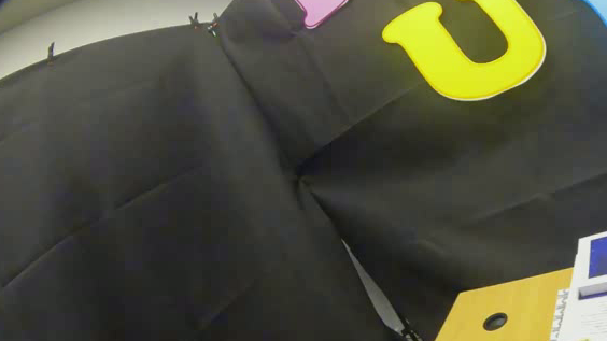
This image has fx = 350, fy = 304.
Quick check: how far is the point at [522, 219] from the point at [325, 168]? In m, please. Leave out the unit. 0.554
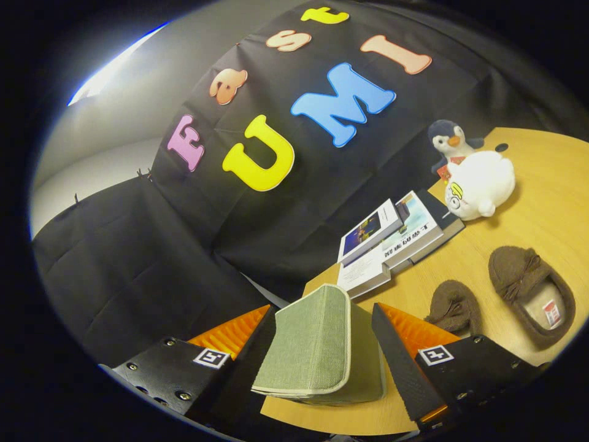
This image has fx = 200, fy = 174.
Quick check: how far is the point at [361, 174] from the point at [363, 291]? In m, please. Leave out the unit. 0.537
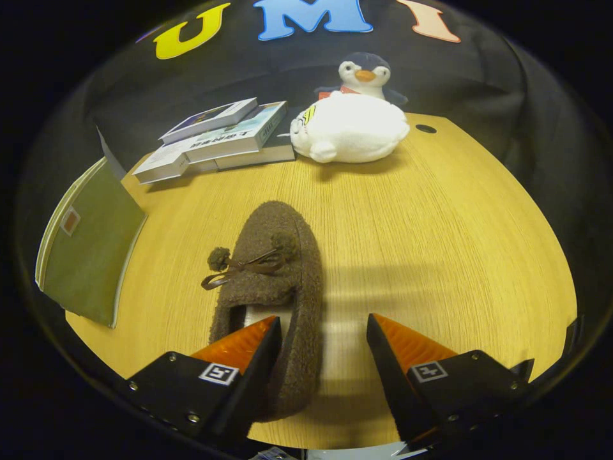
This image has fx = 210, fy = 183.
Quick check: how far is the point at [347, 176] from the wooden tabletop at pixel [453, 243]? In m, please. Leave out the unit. 0.188
